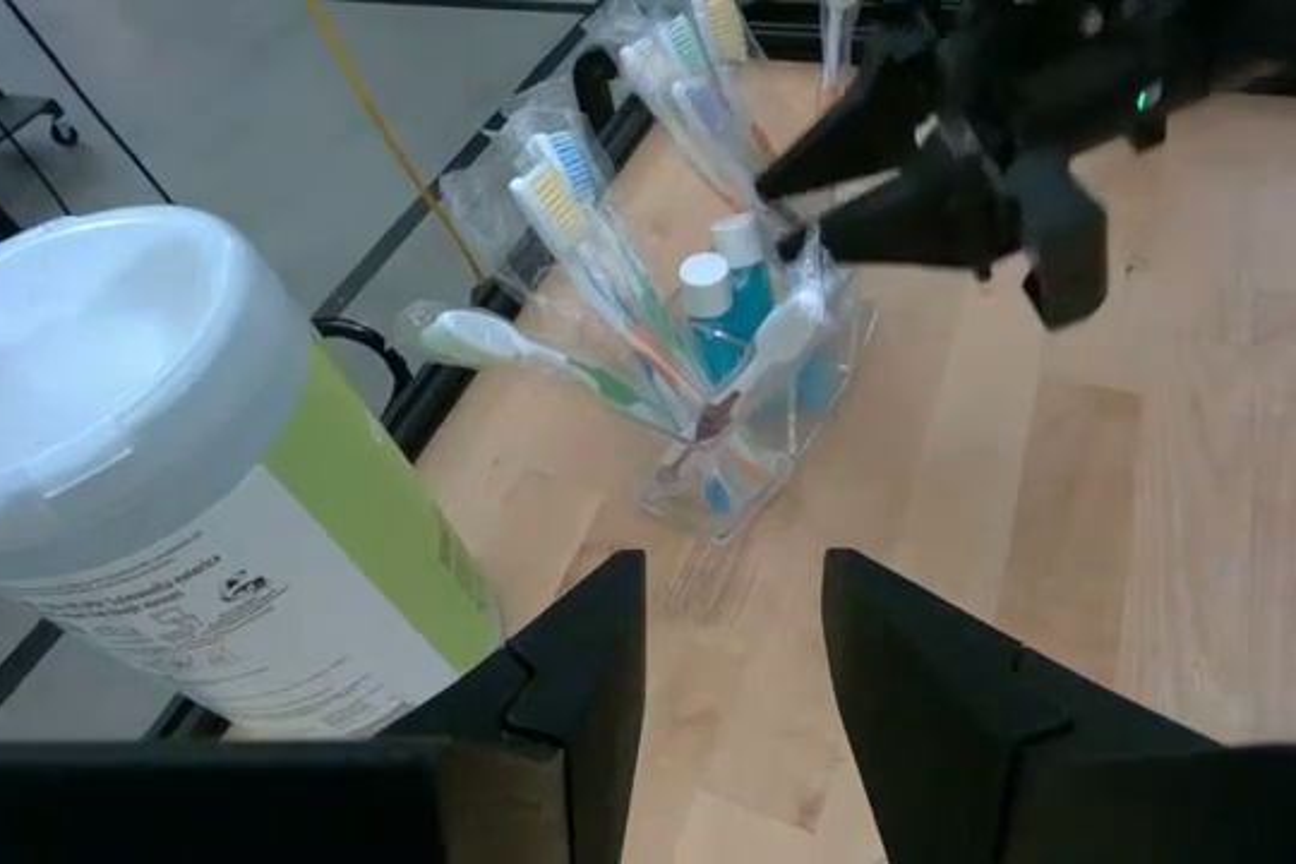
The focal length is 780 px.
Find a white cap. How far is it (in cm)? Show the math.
Position in the image: (704, 272)
Edges: (702, 252), (709, 317)
Size in pixels = √((709 - 702)² + (317 - 252)²) = 65 px
Actual size ≈ 2.9 cm
Distance = focal length · actual size / size in pixels = 780 · 2.9 / 65 = 34.8 cm
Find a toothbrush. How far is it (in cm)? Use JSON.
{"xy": [469, 337], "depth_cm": 26.1}
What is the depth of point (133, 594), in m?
0.190
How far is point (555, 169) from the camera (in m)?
0.299
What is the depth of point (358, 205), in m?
2.122
